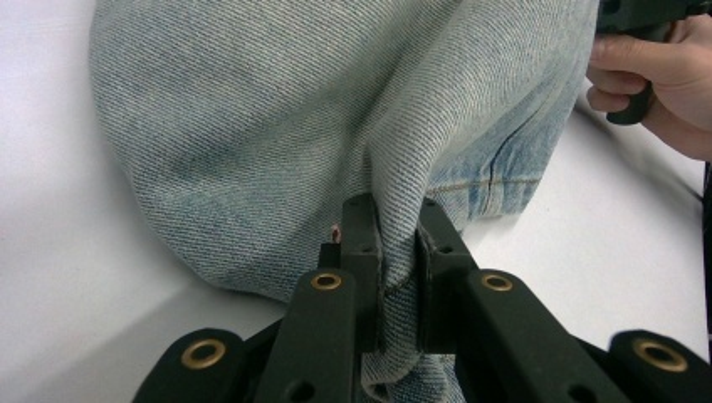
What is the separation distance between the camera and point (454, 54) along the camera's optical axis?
93 millimetres

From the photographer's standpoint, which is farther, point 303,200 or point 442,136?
point 303,200

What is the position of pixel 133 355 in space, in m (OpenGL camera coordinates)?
(-0.056, -0.038, -0.090)

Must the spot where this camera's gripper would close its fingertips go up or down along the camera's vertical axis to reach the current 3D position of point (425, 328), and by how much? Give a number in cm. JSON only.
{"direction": "down", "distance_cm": 2.0}

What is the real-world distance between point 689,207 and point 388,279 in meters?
0.346

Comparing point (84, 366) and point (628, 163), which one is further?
point (628, 163)

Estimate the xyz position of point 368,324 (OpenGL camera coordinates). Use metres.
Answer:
(0.003, -0.026, -0.078)

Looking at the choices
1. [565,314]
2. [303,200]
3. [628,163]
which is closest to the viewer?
[303,200]

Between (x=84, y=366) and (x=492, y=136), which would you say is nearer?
(x=84, y=366)

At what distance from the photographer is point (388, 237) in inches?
3.44

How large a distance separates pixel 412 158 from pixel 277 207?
4.4 cm

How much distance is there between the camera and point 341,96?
0.382ft

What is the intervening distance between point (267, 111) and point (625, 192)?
0.901ft

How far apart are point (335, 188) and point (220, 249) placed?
4.5 cm

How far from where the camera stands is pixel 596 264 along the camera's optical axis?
20.3 centimetres

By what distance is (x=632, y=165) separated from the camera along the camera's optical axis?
0.293 m

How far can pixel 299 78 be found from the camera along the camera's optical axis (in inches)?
4.02

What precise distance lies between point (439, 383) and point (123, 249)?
3.62 inches

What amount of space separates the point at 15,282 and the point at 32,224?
0.62 inches

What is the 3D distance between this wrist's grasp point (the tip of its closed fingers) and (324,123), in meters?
0.039

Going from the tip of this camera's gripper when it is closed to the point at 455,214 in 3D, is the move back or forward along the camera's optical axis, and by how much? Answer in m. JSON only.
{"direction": "forward", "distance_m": 0.050}

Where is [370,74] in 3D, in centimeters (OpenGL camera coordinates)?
(0.5, 4.1, -11.7)

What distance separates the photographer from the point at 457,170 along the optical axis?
15.4 centimetres

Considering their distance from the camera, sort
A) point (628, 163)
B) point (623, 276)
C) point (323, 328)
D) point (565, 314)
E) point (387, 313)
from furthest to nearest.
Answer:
1. point (628, 163)
2. point (623, 276)
3. point (565, 314)
4. point (387, 313)
5. point (323, 328)

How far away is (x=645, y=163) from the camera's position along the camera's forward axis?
0.308 m

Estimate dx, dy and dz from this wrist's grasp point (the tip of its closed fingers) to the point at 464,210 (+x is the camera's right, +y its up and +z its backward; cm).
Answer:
(4.0, 0.3, -5.4)

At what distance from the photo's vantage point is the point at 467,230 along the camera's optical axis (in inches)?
6.67
